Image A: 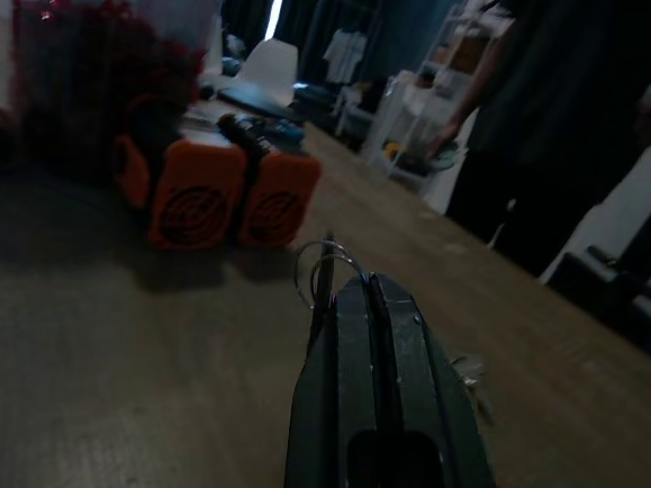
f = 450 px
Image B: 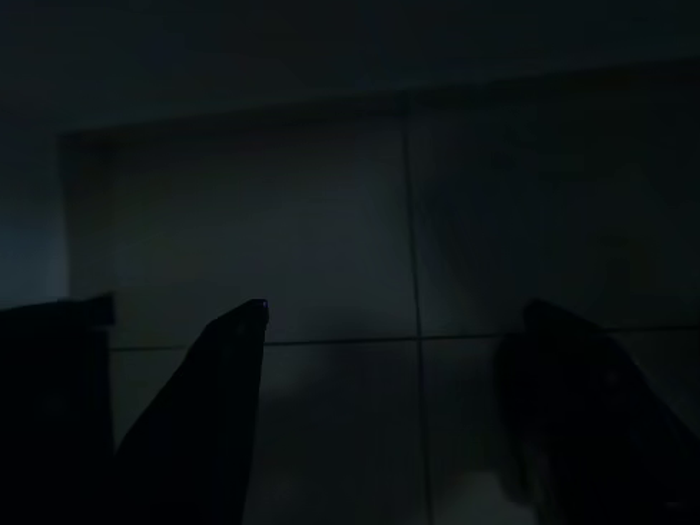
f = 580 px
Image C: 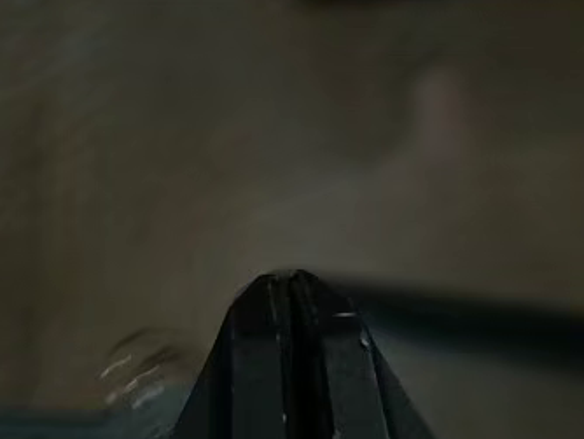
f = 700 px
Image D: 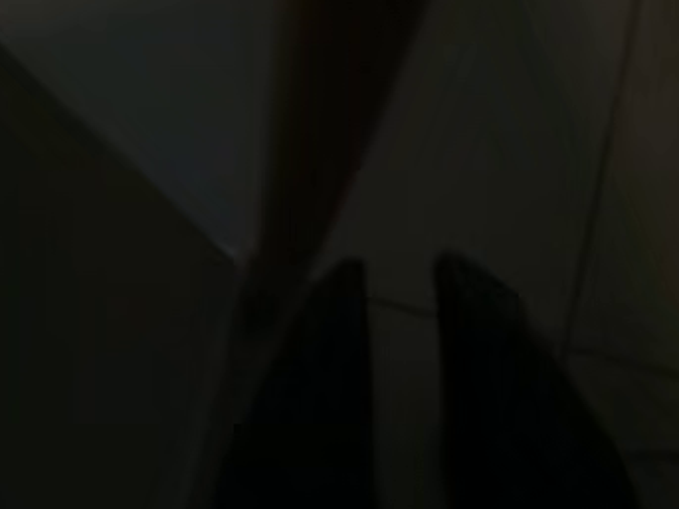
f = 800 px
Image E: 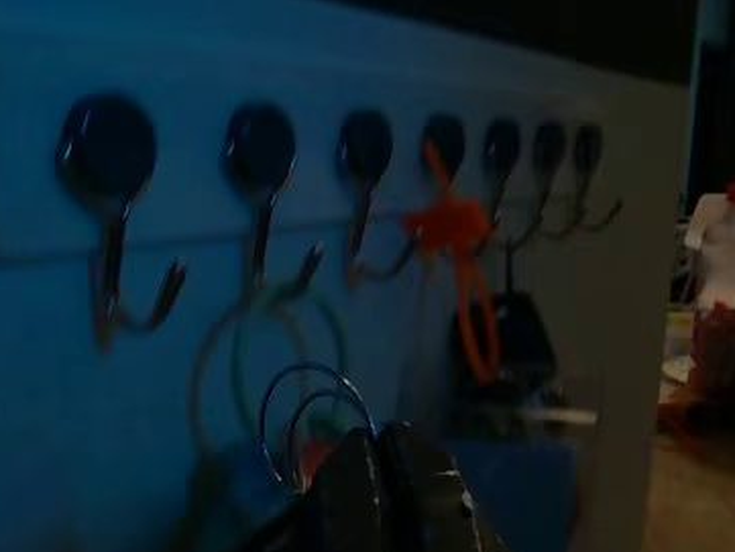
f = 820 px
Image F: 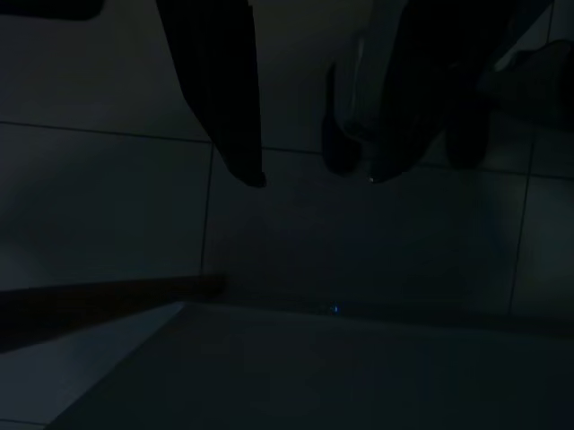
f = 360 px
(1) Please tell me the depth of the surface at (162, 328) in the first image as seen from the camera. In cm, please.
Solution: Around 25.1 cm.
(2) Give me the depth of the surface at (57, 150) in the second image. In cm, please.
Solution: Depth: 65.0 cm.
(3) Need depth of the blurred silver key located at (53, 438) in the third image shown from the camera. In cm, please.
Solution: The depth is 12.2 cm.
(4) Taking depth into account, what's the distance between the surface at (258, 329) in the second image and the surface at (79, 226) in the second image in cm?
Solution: It's about 68.6 cm.
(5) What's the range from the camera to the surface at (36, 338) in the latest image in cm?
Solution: 28.5 cm, roughly.
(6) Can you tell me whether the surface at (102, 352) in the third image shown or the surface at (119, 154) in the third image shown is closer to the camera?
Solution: The surface at (102, 352) in the third image shown, it seems.
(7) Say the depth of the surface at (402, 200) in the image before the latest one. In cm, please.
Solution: The surface at (402, 200) in the image before the latest one sits about 23.5 cm away.
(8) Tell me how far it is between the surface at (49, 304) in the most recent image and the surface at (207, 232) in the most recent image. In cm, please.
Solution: Close to 35.7 cm.
